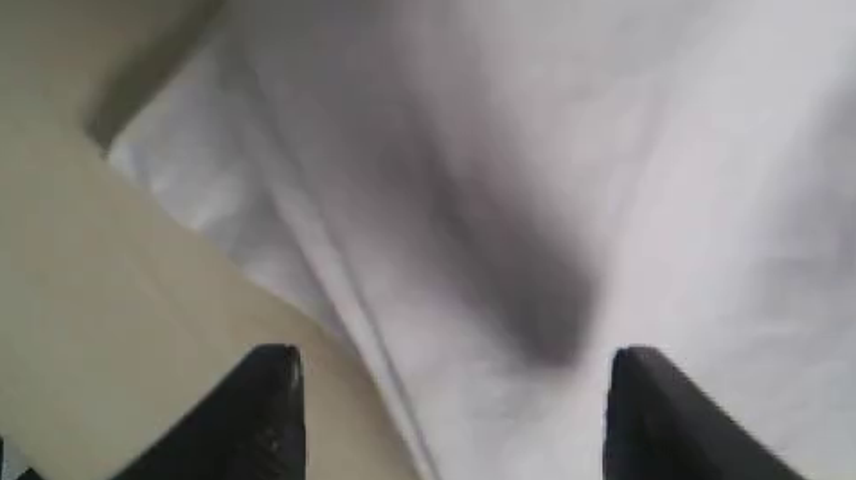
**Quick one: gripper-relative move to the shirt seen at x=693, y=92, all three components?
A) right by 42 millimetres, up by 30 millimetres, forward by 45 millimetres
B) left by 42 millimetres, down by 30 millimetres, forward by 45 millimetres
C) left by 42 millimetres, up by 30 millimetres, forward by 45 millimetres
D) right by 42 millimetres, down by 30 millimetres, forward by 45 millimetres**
A)

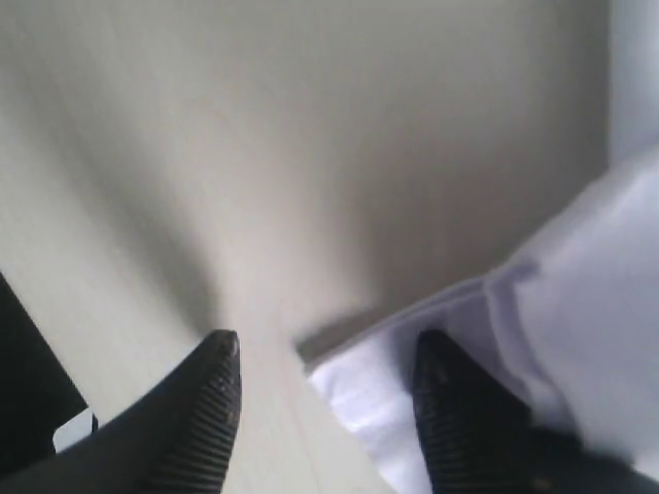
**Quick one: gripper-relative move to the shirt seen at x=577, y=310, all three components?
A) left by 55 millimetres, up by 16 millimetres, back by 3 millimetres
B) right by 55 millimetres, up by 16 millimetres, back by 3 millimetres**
B)

